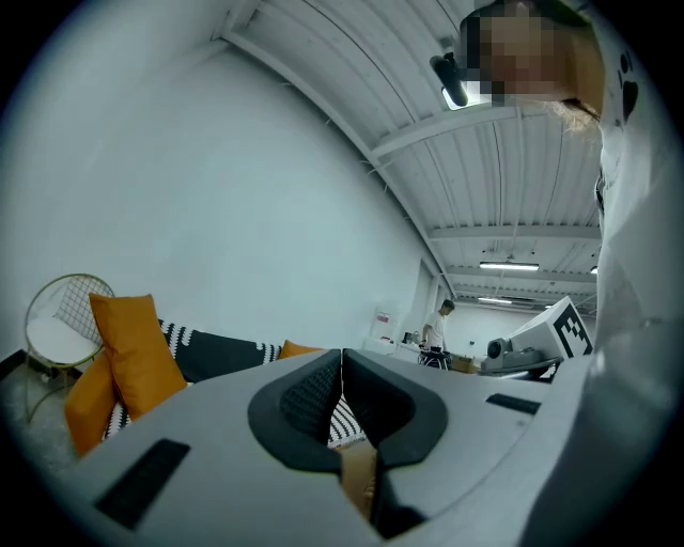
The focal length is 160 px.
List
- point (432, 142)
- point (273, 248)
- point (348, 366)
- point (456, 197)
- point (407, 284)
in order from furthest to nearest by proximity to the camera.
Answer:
point (407, 284) > point (456, 197) > point (432, 142) > point (273, 248) > point (348, 366)

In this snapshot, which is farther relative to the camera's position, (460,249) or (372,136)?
(460,249)

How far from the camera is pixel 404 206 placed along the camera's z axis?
2.315 m

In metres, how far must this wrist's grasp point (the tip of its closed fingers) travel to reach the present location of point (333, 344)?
1.674

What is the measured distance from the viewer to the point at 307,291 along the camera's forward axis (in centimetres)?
139.6

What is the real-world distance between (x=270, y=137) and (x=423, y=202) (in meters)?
2.333

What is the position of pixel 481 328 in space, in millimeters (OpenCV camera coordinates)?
(4601, 1838, 4264)

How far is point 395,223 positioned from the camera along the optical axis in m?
2.414

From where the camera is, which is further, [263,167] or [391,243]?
[391,243]

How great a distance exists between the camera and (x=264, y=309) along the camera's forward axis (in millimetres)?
1137

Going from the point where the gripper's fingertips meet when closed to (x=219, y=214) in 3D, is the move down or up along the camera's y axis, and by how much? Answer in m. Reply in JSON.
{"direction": "up", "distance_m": 0.448}

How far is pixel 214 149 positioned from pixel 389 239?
222.3 centimetres

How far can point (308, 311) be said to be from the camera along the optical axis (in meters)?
1.407

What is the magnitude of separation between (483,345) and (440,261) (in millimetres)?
3476

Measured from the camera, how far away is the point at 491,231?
2.159 metres

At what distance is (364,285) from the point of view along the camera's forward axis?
194.4 centimetres

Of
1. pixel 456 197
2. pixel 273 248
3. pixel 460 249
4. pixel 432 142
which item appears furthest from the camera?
pixel 460 249

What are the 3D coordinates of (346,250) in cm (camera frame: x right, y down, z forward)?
(4.2, -24.3, 170.7)

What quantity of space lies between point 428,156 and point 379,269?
158.5 cm

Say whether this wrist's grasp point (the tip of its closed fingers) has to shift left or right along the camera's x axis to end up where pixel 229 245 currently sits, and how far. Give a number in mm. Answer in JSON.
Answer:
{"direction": "left", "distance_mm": 772}

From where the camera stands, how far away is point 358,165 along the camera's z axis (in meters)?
1.789

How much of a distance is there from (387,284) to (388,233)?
74.8 centimetres

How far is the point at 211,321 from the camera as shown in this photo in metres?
0.867

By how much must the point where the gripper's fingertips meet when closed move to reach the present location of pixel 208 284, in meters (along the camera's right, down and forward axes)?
(-0.869, 0.020, 0.759)

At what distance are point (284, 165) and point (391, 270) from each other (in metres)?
1.917

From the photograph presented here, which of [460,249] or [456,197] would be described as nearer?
[456,197]

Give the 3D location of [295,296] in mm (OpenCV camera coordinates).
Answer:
(-396, 195, 1318)
